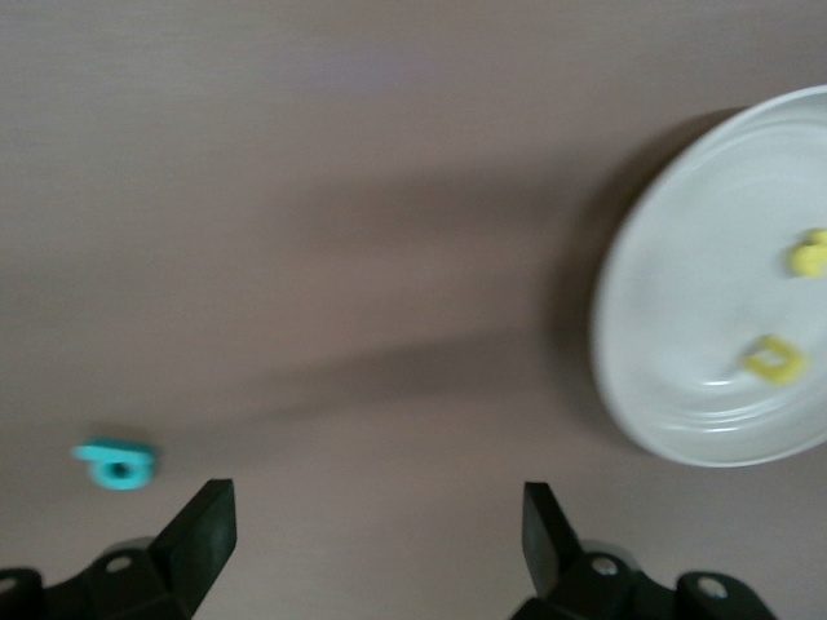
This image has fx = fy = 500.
Operator: how much left or right till im lined up with the beige plate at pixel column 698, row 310
Reply in plain English.
Robot: 16.2 centimeters right or so.
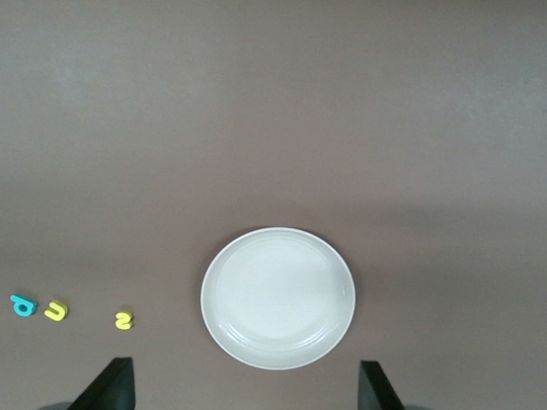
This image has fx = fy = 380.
Operator: how much left or right till im lined up with the empty beige plate at pixel column 277, row 298
Reply in plain English.
Robot: 1.8 centimeters right or so.
